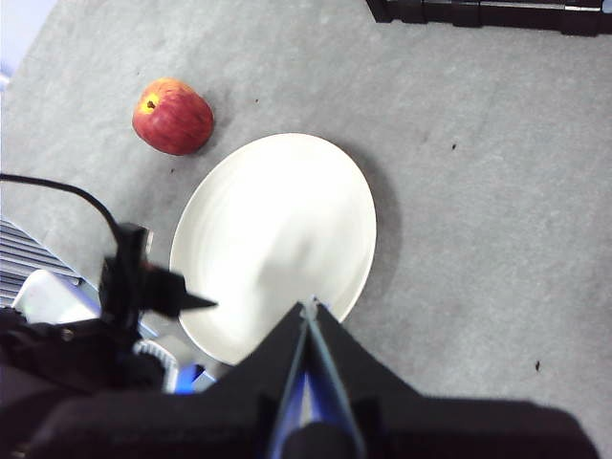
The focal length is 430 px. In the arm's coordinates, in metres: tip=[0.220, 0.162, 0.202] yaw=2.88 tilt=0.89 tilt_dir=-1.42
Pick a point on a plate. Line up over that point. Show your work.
Plate: at (278, 230)
Going straight down, the gripper lands at: (438, 372)
Error right in the picture ~ -0.126 m
Error up in the picture ~ 0.125 m
Picture right, in the arm's axes = (cos(yaw), sin(yaw)) = (cos(2.88), sin(2.88)) = (-0.966, 0.259)
Picture up, in the arm's axes = (-sin(yaw), cos(yaw)) = (-0.259, -0.966)
Move = error right * picture right + error up * picture up = -0.126 * (-0.966, 0.259) + 0.125 * (-0.259, -0.966) = (0.089, -0.153) m
Target = tip + move = (0.220, 0.162) + (0.089, -0.153) = (0.309, 0.009) m
Length of the move = sqrt(0.089**2 + (-0.153)**2) = 0.177 m
Lined up to begin with (within 0.02 m)? 0.177 >= 0.02, so no
